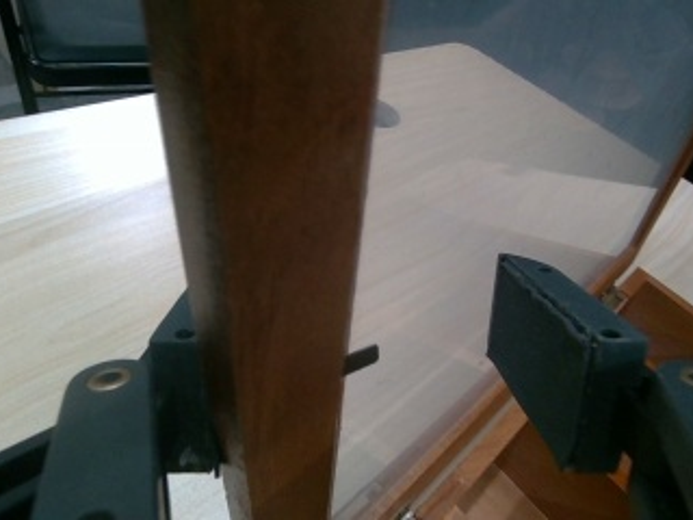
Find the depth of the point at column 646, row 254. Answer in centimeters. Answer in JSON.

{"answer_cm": 37.7}

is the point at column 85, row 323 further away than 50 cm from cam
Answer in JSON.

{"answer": false}

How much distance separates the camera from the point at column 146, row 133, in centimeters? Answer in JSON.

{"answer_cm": 32.0}

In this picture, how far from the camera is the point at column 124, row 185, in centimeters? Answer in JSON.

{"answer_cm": 28.2}

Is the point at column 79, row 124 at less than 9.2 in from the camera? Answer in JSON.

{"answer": false}

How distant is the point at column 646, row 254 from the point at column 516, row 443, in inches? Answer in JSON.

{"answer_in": 9.6}

